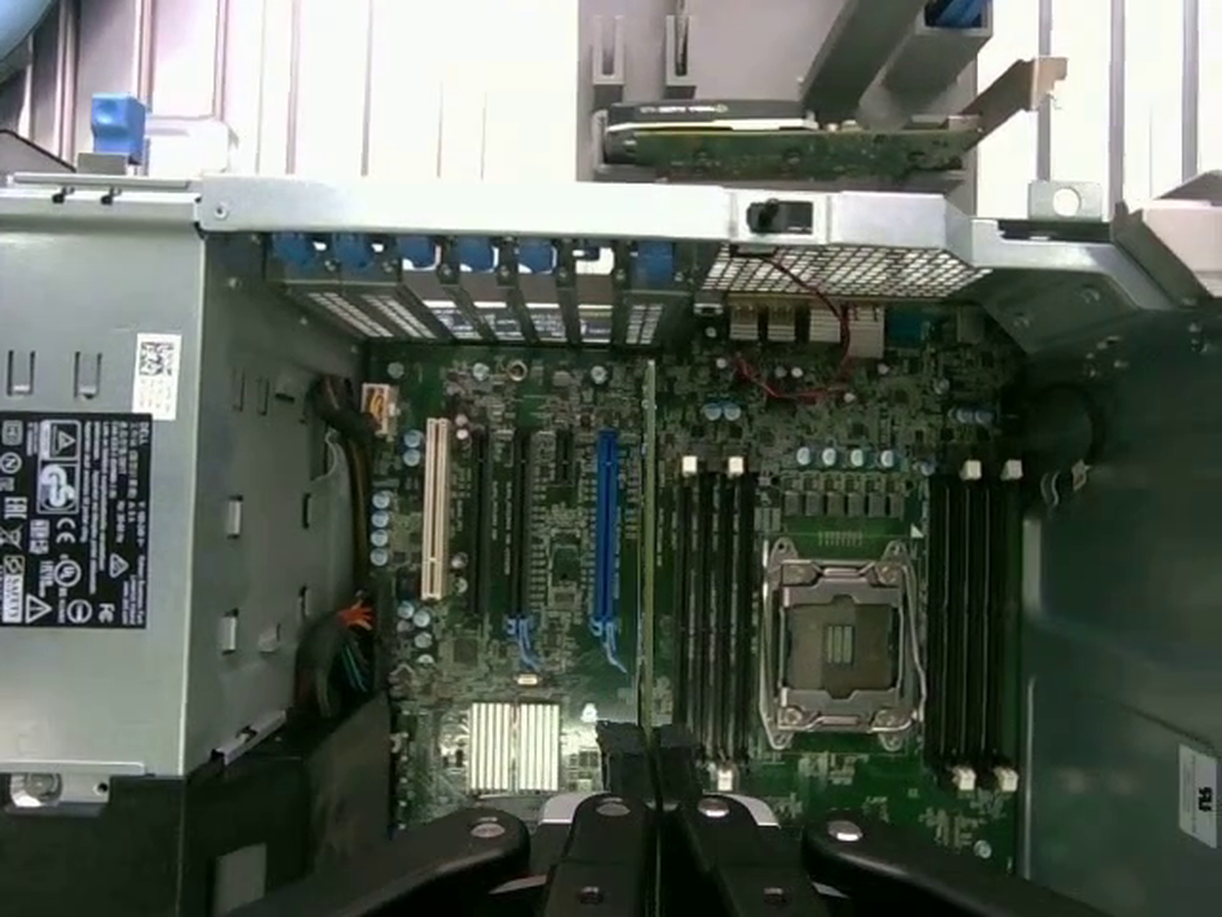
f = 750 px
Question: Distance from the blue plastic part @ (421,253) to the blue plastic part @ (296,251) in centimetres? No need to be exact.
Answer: 4 centimeters

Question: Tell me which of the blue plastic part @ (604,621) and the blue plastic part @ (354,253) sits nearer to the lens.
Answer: The blue plastic part @ (354,253)

